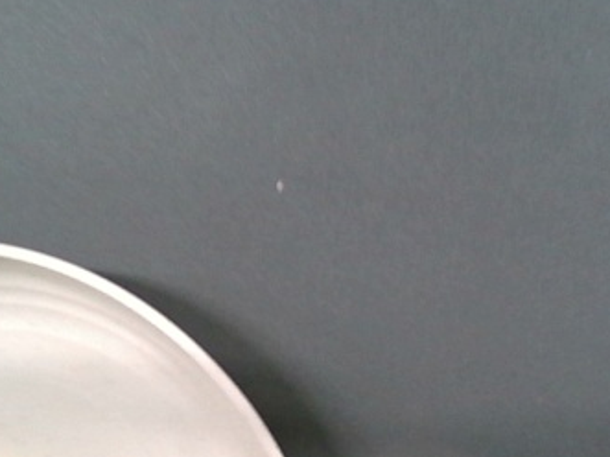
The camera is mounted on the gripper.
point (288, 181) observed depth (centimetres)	20
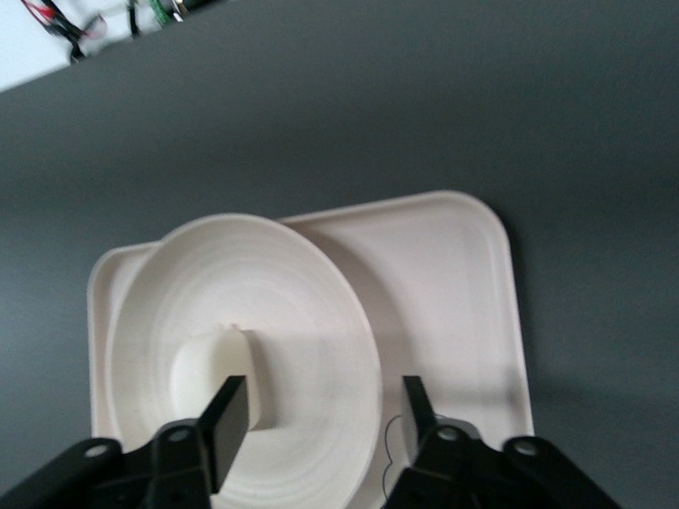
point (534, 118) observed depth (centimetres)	22
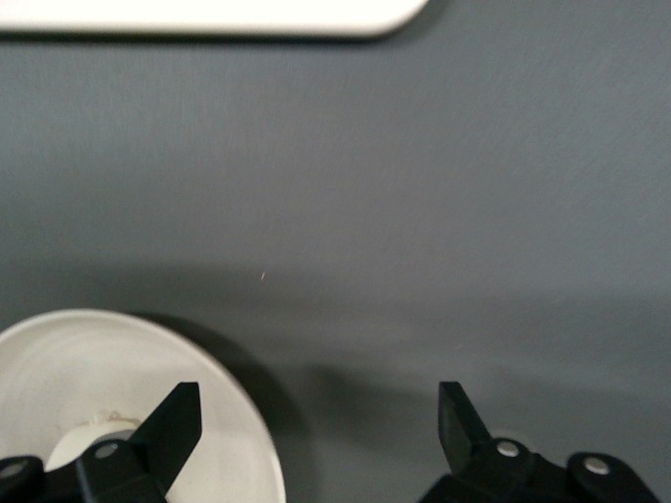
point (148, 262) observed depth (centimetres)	23
